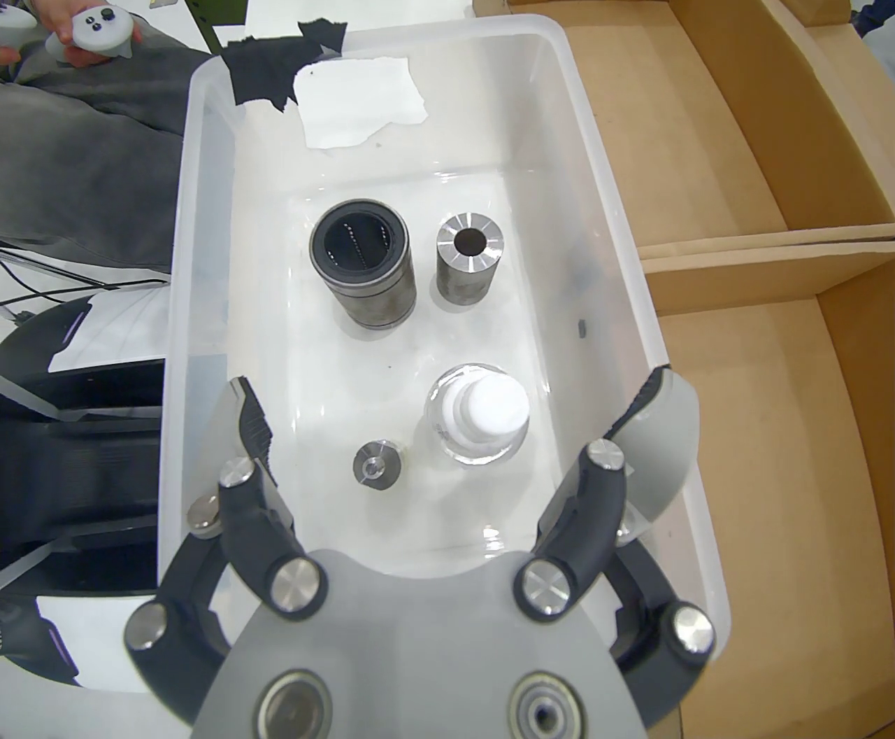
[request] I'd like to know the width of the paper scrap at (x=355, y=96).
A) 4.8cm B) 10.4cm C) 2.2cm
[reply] A)
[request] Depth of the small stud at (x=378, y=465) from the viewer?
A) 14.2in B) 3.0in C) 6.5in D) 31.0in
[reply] C)
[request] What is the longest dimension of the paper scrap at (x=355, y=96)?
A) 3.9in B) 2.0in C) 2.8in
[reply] C)
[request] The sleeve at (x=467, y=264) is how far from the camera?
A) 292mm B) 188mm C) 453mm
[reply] B)
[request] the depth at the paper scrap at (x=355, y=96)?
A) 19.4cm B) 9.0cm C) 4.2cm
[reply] A)
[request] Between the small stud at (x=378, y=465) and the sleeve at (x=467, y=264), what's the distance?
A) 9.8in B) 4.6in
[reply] B)
